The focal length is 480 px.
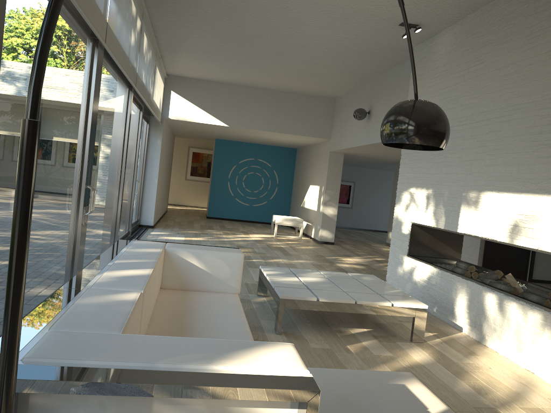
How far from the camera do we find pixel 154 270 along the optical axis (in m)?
2.43

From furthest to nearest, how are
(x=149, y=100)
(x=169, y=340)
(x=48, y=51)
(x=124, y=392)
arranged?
(x=149, y=100), (x=169, y=340), (x=124, y=392), (x=48, y=51)

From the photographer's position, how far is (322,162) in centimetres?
1052

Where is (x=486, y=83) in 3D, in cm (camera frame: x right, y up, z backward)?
(193, 107, -436)

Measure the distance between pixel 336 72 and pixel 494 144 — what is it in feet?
13.2

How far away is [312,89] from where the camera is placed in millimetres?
9257

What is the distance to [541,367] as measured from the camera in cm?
335

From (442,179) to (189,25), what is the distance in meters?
3.68

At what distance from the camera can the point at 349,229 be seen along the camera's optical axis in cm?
1483

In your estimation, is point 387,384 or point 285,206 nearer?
point 387,384

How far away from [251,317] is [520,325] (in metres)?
2.10

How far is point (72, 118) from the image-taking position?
3282 millimetres

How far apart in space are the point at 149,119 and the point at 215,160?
3.82 metres

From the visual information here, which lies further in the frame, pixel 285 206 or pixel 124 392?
pixel 285 206

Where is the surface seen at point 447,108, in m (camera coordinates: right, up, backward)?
(1.81, 0.97, -5.02)

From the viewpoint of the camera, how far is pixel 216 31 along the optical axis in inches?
247

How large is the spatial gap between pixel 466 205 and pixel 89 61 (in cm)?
350

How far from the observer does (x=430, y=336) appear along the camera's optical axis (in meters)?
4.07

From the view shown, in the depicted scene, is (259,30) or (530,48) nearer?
(530,48)

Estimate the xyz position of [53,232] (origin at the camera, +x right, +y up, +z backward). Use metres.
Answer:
(-1.45, -0.21, -3.12)

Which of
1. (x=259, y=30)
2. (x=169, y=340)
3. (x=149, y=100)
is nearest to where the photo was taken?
(x=169, y=340)

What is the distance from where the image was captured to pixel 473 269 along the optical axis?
4.80 metres

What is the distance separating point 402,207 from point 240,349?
4752 millimetres
